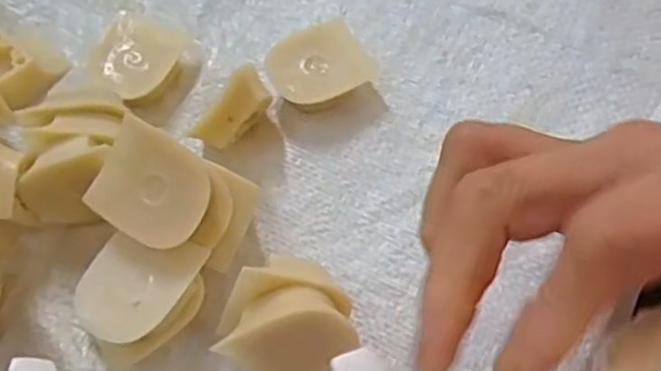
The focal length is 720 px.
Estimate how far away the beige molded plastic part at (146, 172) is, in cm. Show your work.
Edges: (105, 161), (203, 216)
Actual size ≈ 4.2 cm
Size in pixels = √((203 − 105)² + (216 − 161)²) = 112 px
Depth = focal length × actual size ÷ size in pixels = 720 × 4.2 ÷ 112 = 27.0 cm
